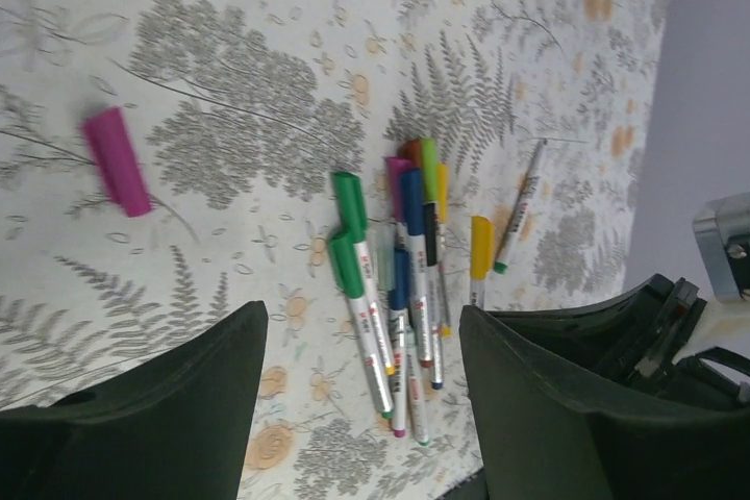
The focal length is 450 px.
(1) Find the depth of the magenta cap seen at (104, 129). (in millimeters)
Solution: Roughly 165 mm from the viewpoint.
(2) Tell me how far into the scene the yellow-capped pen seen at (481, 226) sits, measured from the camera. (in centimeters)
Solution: About 35.3 cm.
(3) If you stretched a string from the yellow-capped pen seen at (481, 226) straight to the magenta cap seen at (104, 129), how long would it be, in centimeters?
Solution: ~26.5 cm
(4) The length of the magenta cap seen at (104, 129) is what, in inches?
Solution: It's about 1.5 in long.
